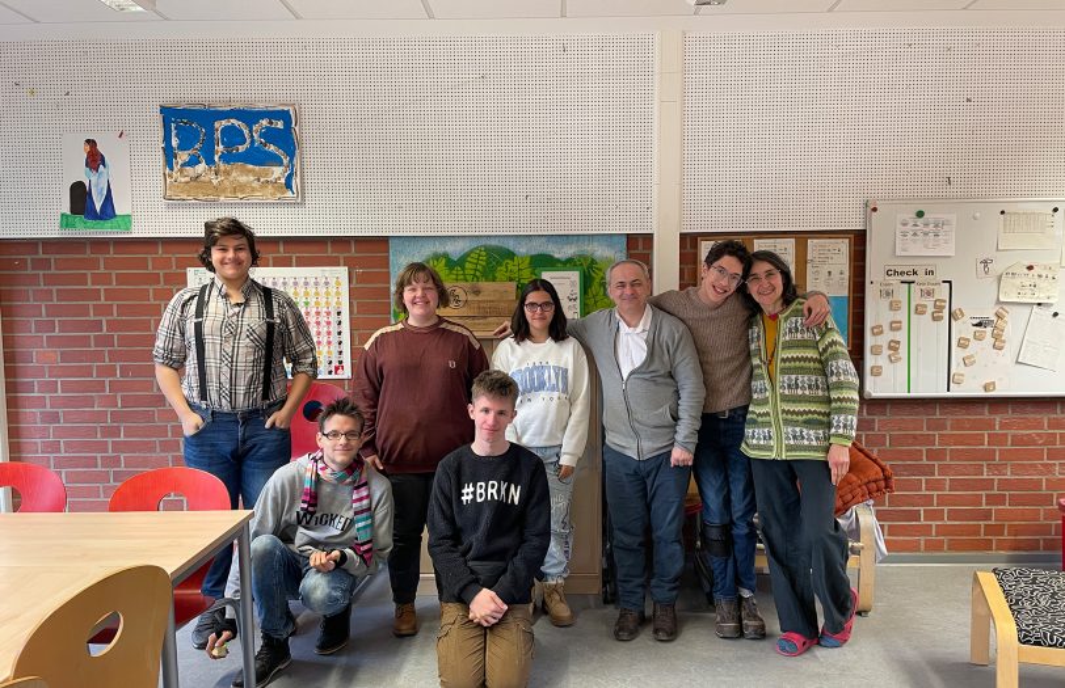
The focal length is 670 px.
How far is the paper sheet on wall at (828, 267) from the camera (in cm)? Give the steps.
Opposite edges: (829, 238), (829, 296)
Physical size ≈ 30.6 cm
Size in the image = 296 − 238 = 58 px
Distance = focal length × physical size / size in the image = 670 × 30.6 / 58 = 353.5 cm
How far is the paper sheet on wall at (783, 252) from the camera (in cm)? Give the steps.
Opposite edges: (753, 251), (795, 251)
Physical size ≈ 21.7 cm
Size in the image = 795 − 753 = 42 px
Distance = focal length × physical size / size in the image = 670 × 21.7 / 42 = 346.2 cm
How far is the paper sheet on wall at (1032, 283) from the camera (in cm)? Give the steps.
Opposite edges: (998, 283), (1058, 284)
Physical size ≈ 31.2 cm
Size in the image = √((1058 − 998)² + (284 − 283)²) = 60 px
Distance = focal length × physical size / size in the image = 670 × 31.2 / 60 = 348.4 cm
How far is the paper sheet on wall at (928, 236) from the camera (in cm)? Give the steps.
Opposite edges: (895, 233), (955, 233)
Physical size ≈ 30.9 cm
Size in the image = 955 − 895 = 60 px
Distance = focal length × physical size / size in the image = 670 × 30.9 / 60 = 345.1 cm
